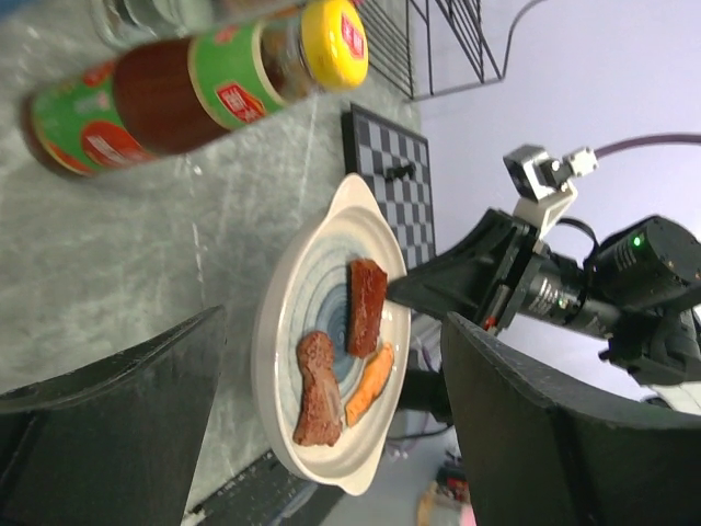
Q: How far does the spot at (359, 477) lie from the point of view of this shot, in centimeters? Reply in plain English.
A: The spot at (359, 477) sits 30 cm from the camera.
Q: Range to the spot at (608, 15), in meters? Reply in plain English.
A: The range from the camera to the spot at (608, 15) is 0.72 m.
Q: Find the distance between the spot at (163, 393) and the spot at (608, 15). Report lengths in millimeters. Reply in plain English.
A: A string stretched from the spot at (163, 393) to the spot at (608, 15) would measure 906 mm.
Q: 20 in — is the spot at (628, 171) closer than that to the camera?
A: No
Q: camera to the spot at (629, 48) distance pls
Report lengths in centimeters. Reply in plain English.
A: From the lens, the spot at (629, 48) is about 71 cm away.
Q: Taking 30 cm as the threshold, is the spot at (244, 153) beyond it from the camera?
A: Yes
